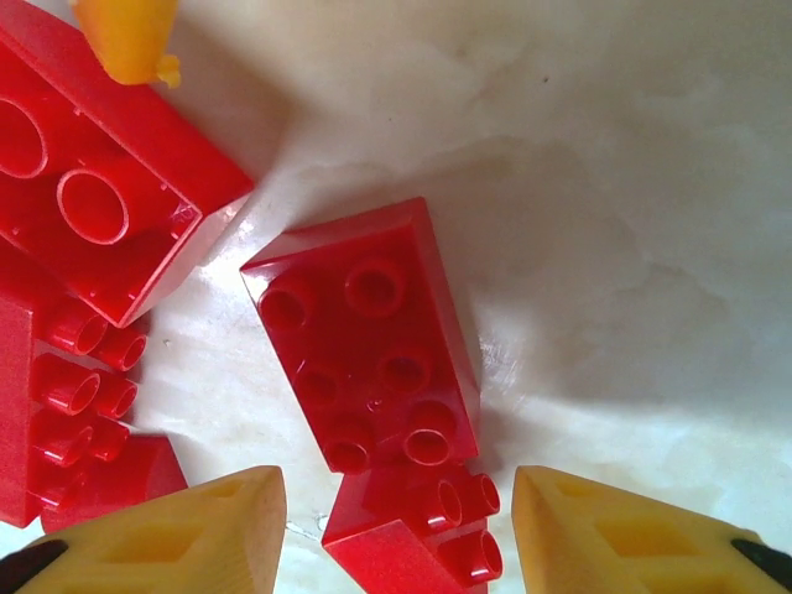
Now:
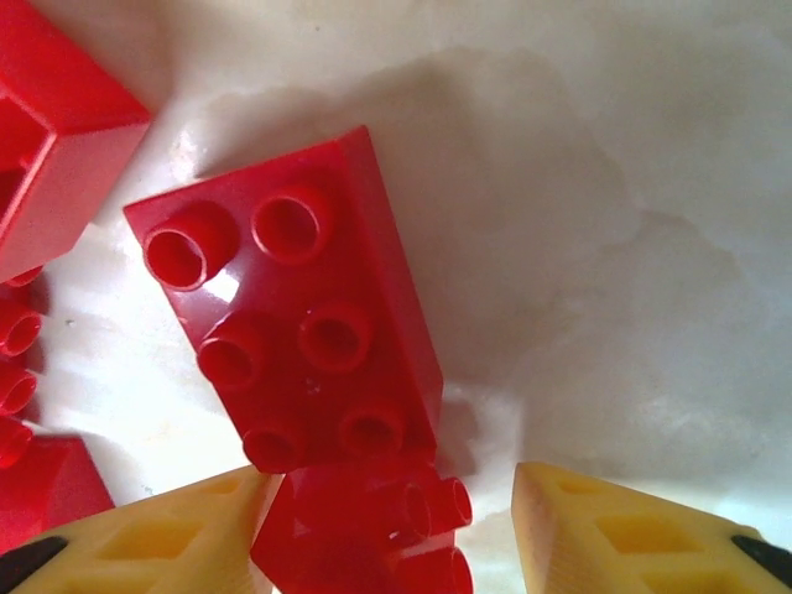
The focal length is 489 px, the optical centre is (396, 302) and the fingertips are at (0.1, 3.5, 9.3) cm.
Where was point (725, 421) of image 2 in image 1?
[720, 433]
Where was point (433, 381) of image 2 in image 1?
[473, 397]
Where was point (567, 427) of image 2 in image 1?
[584, 435]
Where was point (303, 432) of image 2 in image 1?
[370, 440]
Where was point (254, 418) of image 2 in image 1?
[334, 431]
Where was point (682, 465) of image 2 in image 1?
[683, 470]
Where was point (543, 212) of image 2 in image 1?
[567, 263]
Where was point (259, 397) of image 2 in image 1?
[340, 415]
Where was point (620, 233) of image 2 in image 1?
[631, 280]
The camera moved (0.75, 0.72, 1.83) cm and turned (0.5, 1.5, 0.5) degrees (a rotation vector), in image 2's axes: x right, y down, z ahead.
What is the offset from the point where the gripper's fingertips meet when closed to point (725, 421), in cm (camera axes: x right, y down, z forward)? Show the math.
In image 1: (720, 433)
Lens distortion: small
Without the rotation = (720, 433) rotated by (-0.5, -1.5, -0.5) degrees = (704, 433)
Shift in x = 704 - 725 = -21 px
Pixels from centre = 704 - 396 = 308 px
Depth = (focal length * move right - pixels from centre * move ahead) / shift = (489 * 0.75 - 308 * 1.83) / (-21) = (366.75 - 563.64) / (-21) = -196.89 / (-21) = 9.4 cm
Right of the camera = (x - centre x) * depth / focal length = (725 - 396) * 9.4 / 489 = 6.3 cm
Down from the camera = (y - centre y) * depth / focal length = (421 - 302) * 9.4 / 489 = 2.3 cm
Offset = (right, down, depth) - fingertips = (6.3, 2.3, 9.4) - (0.1, 3.5, 9.3) = (6.2, -1.2, 0.1) cm
Between the fingers? no
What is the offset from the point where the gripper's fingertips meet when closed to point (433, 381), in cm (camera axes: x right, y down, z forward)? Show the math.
In image 1: (473, 397)
Lens distortion: small
Without the rotation = (473, 397) rotated by (-0.5, -1.5, -0.5) degrees = (461, 400)
Shift in x = 461 - 433 = 28 px
Pixels from centre = 461 - 396 = 65 px
Depth = (focal length * move right - pixels from centre * move ahead) / shift = (489 * 0.75 - 65 * 1.83) / 28 = (366.75 - 118.95) / 28 = 247.8 / 28 = 8.8 cm
Right of the camera = (x - centre x) * depth / focal length = (433 - 396) * 8.8 / 489 = 0.7 cm
Down from the camera = (y - centre y) * depth / focal length = (381 - 302) * 8.8 / 489 = 1.4 cm
Offset = (right, down, depth) - fingertips = (0.7, 1.4, 8.8) - (0.1, 3.5, 9.3) = (0.6, -2.1, -0.5) cm
Between the fingers? no
